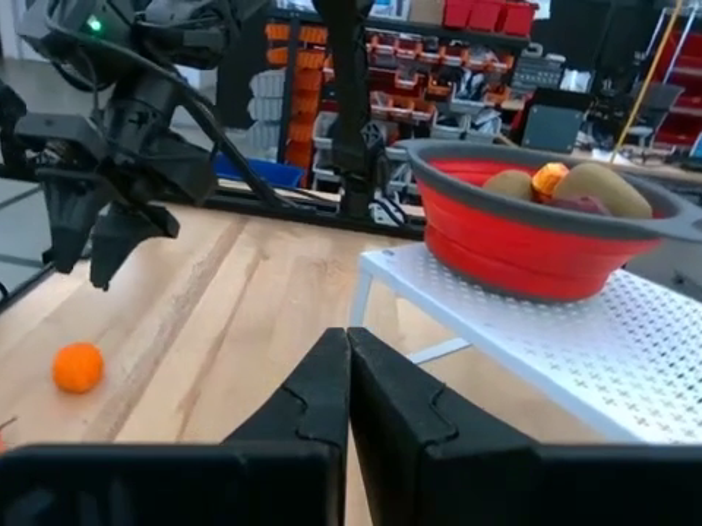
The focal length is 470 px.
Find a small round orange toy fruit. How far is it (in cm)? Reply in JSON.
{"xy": [79, 360], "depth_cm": 39.6}
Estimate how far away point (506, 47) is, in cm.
208.7
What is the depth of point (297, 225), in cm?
79.4
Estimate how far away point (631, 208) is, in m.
0.331
